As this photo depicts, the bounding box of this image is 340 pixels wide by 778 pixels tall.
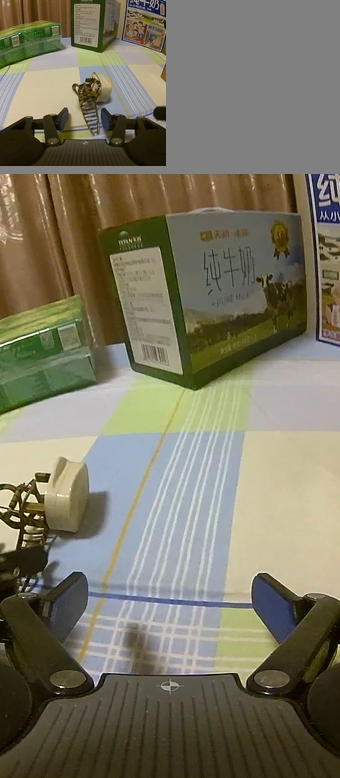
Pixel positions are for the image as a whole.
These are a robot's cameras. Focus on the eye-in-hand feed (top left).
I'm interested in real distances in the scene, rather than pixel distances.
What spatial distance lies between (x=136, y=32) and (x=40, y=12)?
1.073m

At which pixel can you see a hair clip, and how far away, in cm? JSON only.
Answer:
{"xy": [88, 103], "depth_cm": 16.4}

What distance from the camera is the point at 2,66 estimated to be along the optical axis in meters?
0.276

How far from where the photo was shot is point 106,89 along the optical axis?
6.68 inches

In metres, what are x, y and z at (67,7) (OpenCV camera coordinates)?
(-0.181, -0.876, 1.022)

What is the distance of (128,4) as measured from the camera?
0.382 m

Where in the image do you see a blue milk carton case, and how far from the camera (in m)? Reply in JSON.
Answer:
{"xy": [146, 20], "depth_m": 0.385}

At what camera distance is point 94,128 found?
0.153m

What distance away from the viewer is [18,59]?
29.8 cm

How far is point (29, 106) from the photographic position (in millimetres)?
180

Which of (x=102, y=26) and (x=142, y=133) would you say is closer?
(x=142, y=133)

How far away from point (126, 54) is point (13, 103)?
15.12 inches

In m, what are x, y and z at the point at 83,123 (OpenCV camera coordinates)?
(0.001, 0.062, 0.160)

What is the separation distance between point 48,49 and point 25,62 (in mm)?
89

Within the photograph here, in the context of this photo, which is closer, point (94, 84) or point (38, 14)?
point (94, 84)

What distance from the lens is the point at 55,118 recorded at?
104 mm

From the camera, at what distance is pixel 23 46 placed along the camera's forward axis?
28.5 centimetres

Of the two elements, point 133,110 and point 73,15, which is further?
point 73,15

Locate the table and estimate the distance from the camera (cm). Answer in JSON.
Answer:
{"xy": [41, 90], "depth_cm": 21.5}

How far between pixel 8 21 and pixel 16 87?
1295mm

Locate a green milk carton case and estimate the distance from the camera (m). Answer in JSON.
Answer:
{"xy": [92, 20], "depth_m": 0.306}

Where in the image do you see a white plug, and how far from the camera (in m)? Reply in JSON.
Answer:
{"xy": [103, 88], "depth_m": 0.169}
